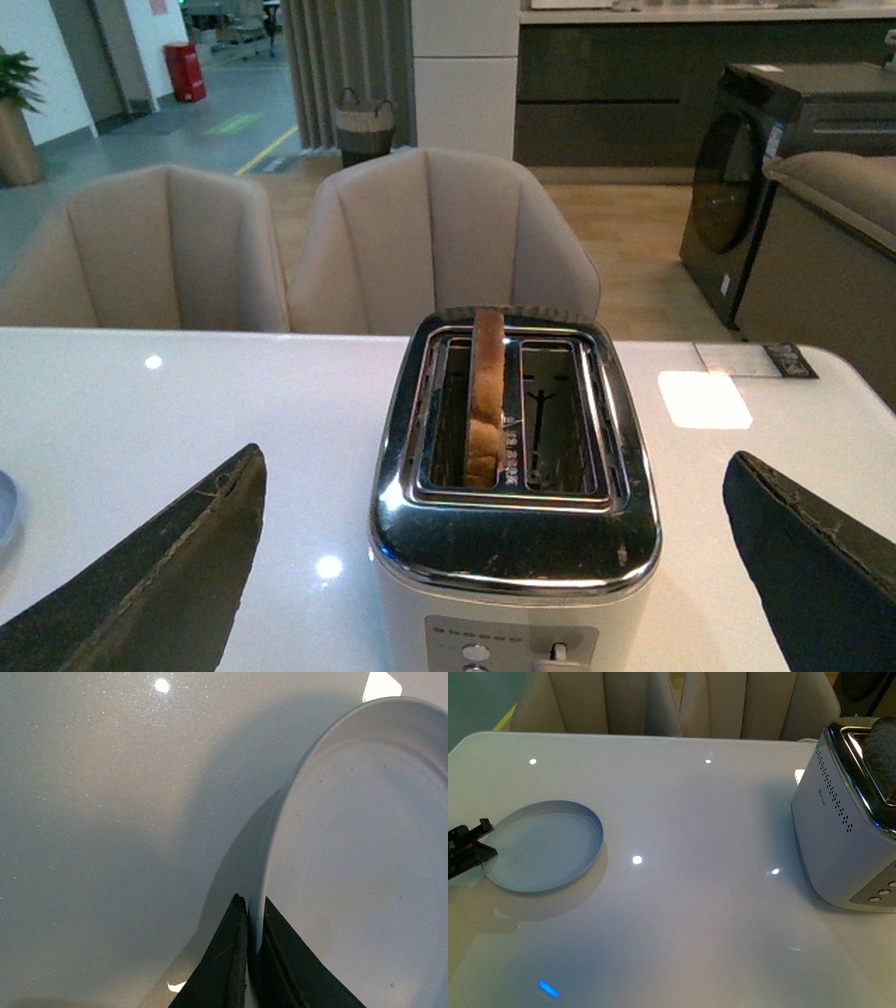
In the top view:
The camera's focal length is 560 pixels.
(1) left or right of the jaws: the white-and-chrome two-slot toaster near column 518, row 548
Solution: Right.
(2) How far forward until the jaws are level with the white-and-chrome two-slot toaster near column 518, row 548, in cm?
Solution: 10.4 cm.
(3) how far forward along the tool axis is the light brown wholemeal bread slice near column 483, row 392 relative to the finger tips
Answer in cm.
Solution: 18.3 cm.
